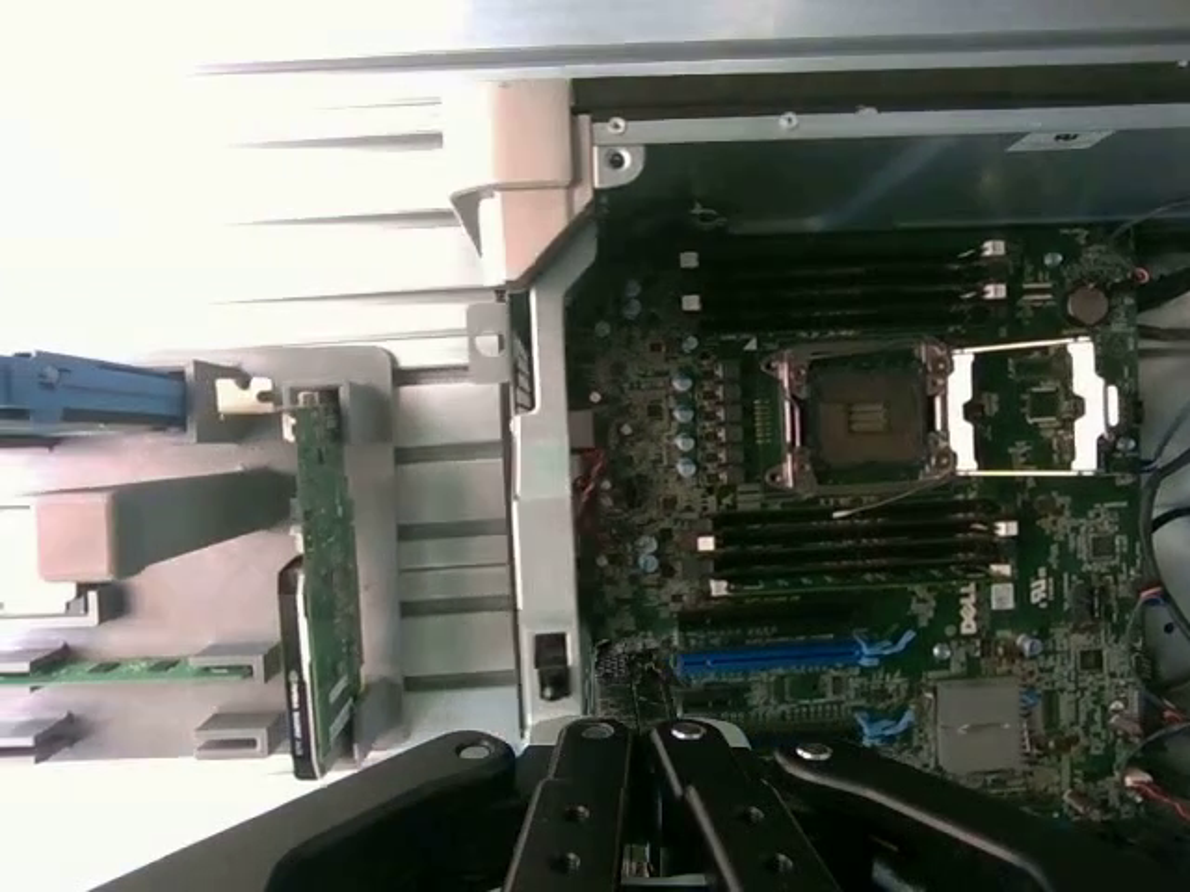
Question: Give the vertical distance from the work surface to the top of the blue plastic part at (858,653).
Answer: 2.9 centimetres

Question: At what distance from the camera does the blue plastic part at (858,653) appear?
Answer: 35.8 centimetres

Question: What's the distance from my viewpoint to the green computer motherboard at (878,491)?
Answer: 36.2 centimetres

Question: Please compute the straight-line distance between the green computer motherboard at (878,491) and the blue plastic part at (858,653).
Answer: 8.0 centimetres

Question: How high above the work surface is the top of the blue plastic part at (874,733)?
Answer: 2.7 centimetres

